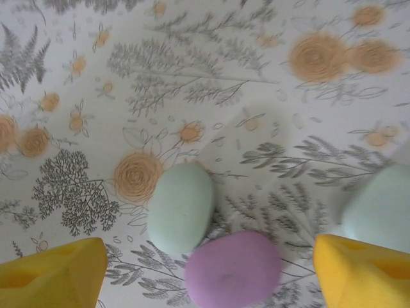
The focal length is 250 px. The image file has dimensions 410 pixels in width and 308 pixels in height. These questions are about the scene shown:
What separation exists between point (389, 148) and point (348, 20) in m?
0.113

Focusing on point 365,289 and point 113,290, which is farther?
point 113,290

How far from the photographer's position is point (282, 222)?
0.570 ft

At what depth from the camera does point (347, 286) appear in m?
0.074

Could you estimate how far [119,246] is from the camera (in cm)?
18.6

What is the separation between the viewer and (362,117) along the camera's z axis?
18.4cm

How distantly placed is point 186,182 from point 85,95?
0.134m

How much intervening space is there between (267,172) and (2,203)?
0.222 m

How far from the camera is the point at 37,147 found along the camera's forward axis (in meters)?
0.220

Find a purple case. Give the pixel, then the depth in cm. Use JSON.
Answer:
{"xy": [234, 270], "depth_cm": 14.5}

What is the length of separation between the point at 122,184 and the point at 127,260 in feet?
0.186

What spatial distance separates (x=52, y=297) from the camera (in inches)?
2.50

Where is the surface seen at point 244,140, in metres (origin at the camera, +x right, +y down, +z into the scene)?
(0.029, -0.010, 0.193)

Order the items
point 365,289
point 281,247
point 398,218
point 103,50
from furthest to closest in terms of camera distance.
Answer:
1. point 103,50
2. point 281,247
3. point 398,218
4. point 365,289

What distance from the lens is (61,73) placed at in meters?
0.238

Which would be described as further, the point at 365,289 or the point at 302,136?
the point at 302,136

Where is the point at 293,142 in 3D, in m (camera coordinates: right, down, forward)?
(0.065, -0.008, 0.187)

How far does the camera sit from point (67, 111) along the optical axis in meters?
0.225

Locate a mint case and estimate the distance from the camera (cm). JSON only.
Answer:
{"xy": [181, 207], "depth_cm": 16.2}
